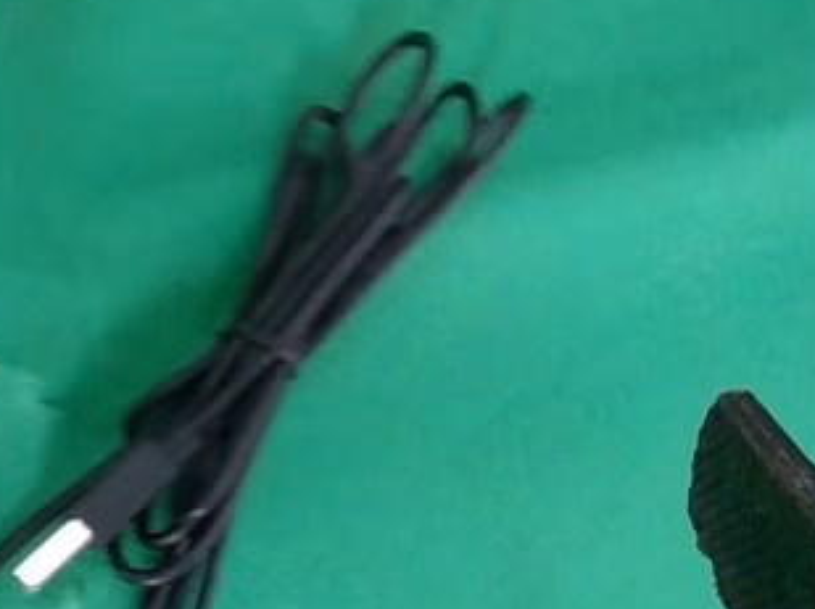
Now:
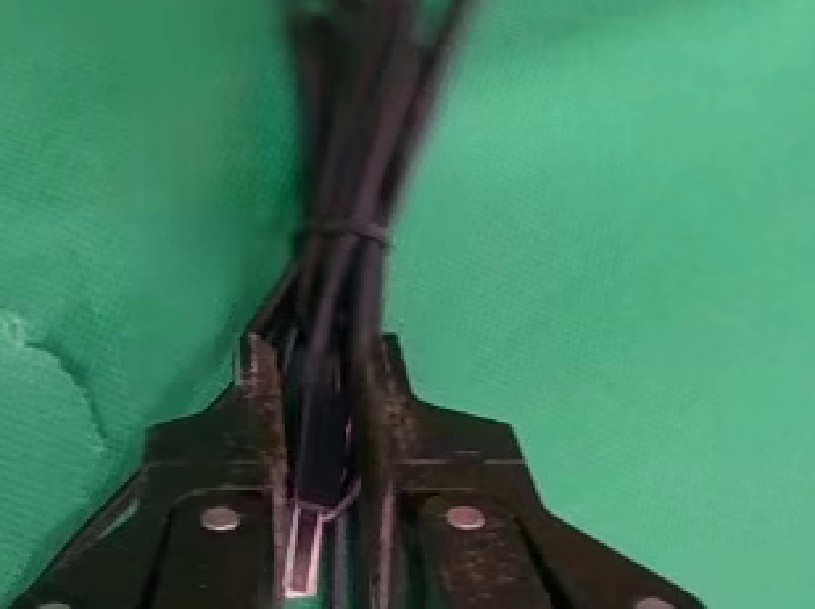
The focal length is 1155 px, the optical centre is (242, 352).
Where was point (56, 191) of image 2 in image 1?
[77, 267]
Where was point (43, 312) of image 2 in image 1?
[54, 374]
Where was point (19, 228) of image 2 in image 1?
[41, 297]
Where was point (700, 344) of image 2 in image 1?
[637, 458]
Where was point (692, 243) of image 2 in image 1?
[642, 366]
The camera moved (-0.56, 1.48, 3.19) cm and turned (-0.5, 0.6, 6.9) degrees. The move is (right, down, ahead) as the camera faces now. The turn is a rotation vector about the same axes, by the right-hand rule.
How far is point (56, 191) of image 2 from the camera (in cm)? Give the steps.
In image 1: (77, 267)
Lens distortion: small
With the camera's turn undone = (77, 267) rotated by (0.5, -0.6, -6.9) degrees = (55, 278)
Disparity in y = 278 - 191 = 87 px
Pixels from centre = 278 - 352 = -74 px
Depth = (focal length * move down - pixels from centre * move ahead) / disparity = (1155 * 1.48 - (-74) * 3.19) / 87 = (1709.4 - (-236.06)) / 87 = 1945.46 / 87 = 22.4 cm
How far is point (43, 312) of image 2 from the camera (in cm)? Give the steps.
In image 1: (54, 374)
Lens distortion: small
With the camera's turn undone = (54, 374) rotated by (0.5, -0.6, -6.9) degrees = (45, 387)
Disparity in y = 387 - 312 = 75 px
Pixels from centre = 387 - 352 = 35 px
Depth = (focal length * move down - pixels from centre * move ahead) / disparity = (1155 * 1.48 - 35 * 3.19) / 75 = (1709.4 - 111.65) / 75 = 1597.75 / 75 = 21.3 cm
